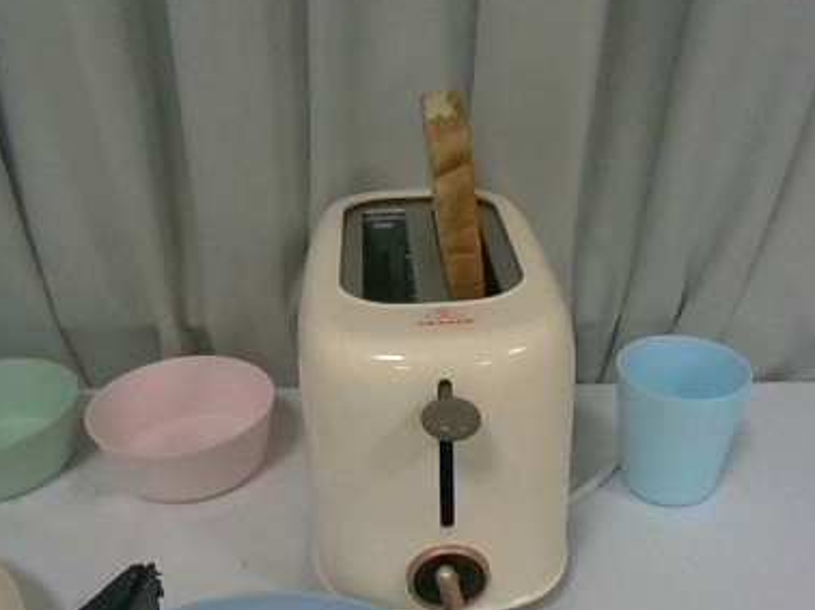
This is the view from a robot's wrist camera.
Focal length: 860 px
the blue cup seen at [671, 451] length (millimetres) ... 101
